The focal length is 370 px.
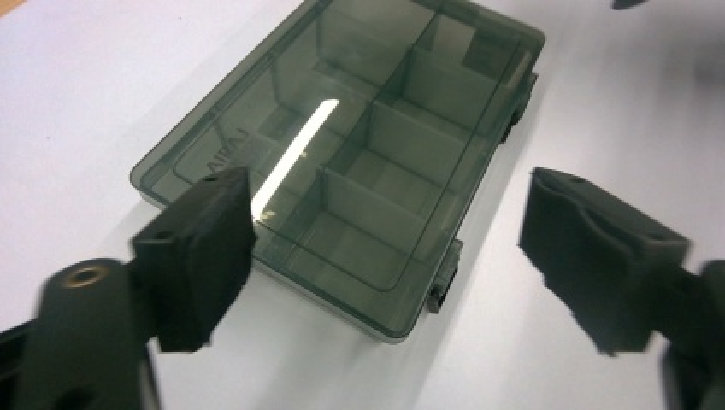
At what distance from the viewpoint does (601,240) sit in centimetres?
7.4

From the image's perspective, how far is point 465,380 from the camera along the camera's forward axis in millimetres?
174

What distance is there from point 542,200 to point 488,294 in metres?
0.115

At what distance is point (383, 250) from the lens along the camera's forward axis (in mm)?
196

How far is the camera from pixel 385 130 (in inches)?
7.95

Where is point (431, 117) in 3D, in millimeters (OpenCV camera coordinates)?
(44, -56, 237)

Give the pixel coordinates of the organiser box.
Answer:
(349,154)

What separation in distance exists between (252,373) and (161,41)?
22.4 cm

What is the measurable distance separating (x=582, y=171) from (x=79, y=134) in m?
0.306

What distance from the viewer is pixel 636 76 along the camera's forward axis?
278 mm

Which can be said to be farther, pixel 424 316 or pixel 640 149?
pixel 640 149

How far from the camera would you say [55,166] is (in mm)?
205

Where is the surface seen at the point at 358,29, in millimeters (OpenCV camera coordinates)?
(-3, -105, 221)

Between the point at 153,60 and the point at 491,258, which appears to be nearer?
the point at 491,258

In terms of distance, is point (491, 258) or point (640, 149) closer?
point (491, 258)

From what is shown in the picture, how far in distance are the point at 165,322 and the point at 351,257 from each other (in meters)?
0.127

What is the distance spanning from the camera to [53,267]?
0.595 ft

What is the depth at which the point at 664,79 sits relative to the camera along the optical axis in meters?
0.279
